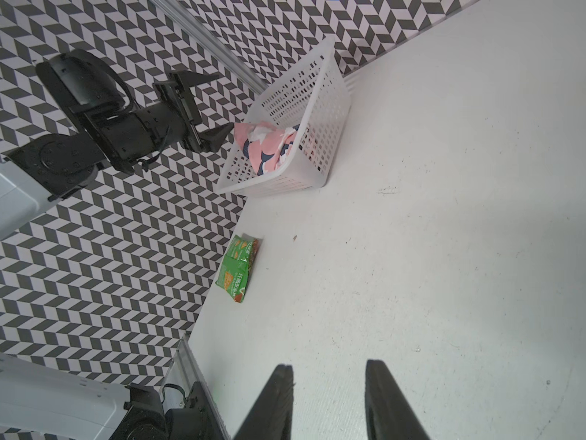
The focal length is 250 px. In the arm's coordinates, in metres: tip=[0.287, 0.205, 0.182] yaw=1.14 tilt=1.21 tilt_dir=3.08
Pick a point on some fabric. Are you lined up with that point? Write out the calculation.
Fabric: pixel (264, 142)
Where the gripper would land if lowered vertically: (457, 388)
Offset right in the image ≈ -0.201 m
Offset up in the image ≈ 0.384 m
Image right, in the arm's axes = (cos(yaw), sin(yaw)) = (cos(1.14), sin(1.14)) = (0.418, 0.909)
Image up, in the arm's axes = (-sin(yaw), cos(yaw)) = (-0.909, 0.418)
Move = offset right × image right + offset up × image up = -0.201 × (0.418, 0.909) + 0.384 × (-0.909, 0.418) = (-0.433, -0.022) m
New position = tip + move = (0.287, 0.205) + (-0.433, -0.022) = (-0.146, 0.183) m
Length of the move = √((-0.433)² + (-0.022)²) = 0.434 m
Lined up (within 0.02 m)? 0.434 ≥ 0.02, so no
